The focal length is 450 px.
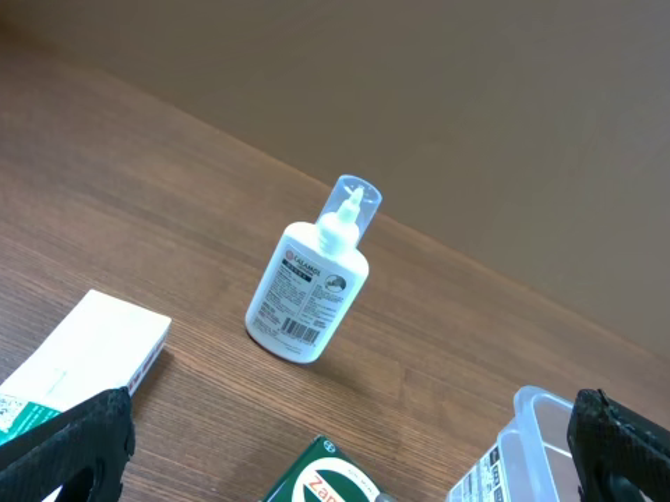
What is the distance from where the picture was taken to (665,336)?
636mm

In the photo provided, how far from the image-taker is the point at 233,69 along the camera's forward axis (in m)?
0.580

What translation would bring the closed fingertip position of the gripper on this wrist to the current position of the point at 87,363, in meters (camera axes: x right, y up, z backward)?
(-0.130, -0.024, -0.142)

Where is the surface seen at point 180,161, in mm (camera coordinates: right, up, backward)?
(-169, 99, -506)

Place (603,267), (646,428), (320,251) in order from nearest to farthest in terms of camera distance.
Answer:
(646,428) < (320,251) < (603,267)

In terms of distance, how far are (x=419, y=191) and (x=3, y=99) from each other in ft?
1.539

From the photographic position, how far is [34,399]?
0.210 m

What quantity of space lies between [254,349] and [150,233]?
14.0 cm

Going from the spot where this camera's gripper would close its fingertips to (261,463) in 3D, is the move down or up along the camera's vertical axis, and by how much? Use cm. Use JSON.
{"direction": "down", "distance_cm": 8.9}

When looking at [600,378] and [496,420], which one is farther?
[600,378]

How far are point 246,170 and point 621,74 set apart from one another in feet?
1.471

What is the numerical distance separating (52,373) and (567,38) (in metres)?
0.563

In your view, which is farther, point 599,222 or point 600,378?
point 599,222

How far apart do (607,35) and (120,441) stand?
1.930 feet

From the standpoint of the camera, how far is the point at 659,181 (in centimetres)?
54.0

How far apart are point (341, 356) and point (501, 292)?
0.317 metres

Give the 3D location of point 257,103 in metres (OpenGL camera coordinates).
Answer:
(-0.100, 0.192, -0.595)

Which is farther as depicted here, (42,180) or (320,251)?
(42,180)

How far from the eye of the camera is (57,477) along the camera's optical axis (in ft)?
0.242

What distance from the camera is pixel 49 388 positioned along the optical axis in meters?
0.217

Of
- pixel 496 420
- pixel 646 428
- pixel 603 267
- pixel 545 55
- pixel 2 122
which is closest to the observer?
pixel 646 428

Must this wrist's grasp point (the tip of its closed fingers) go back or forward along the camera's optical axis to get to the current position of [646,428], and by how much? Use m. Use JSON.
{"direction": "back", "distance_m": 0.024}

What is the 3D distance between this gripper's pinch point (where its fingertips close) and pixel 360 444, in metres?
0.230

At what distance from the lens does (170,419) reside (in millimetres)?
262

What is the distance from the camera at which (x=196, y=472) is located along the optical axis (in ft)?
0.801

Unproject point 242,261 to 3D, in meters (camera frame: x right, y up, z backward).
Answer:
(-0.082, -0.009, -0.409)

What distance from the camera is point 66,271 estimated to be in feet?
1.039
